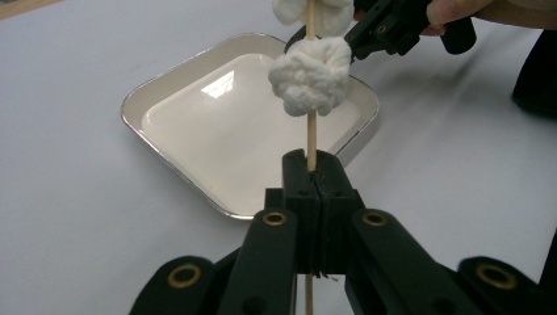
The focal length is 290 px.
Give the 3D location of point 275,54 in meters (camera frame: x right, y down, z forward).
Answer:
(-0.002, -0.095, 0.263)

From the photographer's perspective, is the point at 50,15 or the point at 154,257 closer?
the point at 154,257

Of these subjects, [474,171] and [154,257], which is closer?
[154,257]

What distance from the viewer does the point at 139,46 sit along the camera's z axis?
0.279 m

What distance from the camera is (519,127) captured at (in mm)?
223

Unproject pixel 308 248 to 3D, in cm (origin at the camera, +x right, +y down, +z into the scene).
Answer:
(0.9, 2.6, 8.0)

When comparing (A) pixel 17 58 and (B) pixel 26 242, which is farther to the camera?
(A) pixel 17 58

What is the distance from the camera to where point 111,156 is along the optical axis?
0.197 meters

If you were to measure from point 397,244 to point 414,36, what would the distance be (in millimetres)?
158

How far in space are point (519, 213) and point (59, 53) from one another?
395 millimetres

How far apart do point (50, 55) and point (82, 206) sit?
184 millimetres

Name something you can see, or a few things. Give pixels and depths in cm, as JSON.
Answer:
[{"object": "thin wooden skewer", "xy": [311, 135], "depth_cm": 9.7}, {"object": "fluffy white marshmallow", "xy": [311, 74], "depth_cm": 8.6}]

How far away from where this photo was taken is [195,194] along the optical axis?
0.180 m

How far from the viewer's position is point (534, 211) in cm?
17.7

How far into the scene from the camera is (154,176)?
18.7 centimetres

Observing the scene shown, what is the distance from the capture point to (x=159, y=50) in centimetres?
27.6

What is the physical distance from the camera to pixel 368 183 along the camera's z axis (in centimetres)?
18.8

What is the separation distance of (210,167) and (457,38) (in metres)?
0.218
